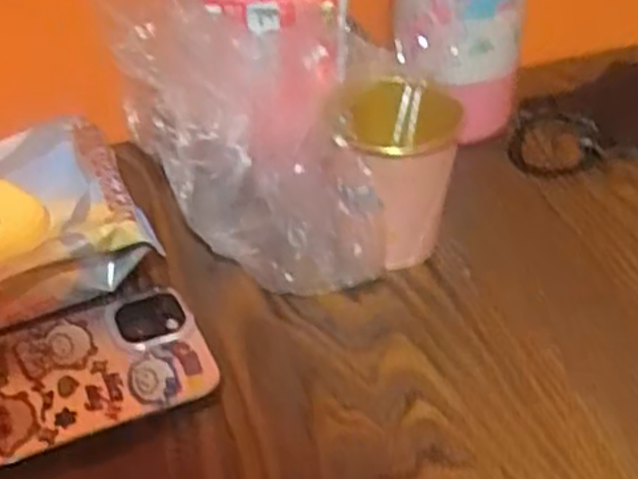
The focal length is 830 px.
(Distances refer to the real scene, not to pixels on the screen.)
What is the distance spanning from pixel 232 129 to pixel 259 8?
0.277 feet

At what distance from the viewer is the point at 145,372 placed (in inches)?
14.09

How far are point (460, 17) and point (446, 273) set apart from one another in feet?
0.443

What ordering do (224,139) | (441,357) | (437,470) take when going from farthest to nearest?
(224,139), (441,357), (437,470)

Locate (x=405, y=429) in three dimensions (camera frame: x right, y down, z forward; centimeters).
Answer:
(3.5, 7.7, 34.2)

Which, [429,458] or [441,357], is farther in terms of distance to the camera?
[441,357]

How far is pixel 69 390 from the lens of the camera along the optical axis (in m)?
0.350

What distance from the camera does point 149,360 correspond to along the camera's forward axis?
36.3cm

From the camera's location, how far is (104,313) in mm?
387

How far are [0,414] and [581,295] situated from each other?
0.266m

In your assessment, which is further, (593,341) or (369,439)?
(593,341)

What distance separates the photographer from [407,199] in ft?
1.284

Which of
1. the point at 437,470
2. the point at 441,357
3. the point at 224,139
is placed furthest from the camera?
the point at 224,139

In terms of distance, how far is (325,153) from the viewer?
38.2 centimetres

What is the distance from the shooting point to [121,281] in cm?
41.3

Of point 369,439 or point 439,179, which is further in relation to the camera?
point 439,179

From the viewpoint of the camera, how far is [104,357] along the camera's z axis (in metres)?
0.364

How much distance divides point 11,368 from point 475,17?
0.294m

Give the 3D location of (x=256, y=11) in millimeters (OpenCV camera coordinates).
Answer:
(-35, -126, 456)

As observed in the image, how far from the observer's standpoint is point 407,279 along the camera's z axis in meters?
0.414

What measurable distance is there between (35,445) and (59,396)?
0.085ft

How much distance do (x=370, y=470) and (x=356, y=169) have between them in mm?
131

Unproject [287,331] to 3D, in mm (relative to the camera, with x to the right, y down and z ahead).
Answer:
(-15, 43, 393)
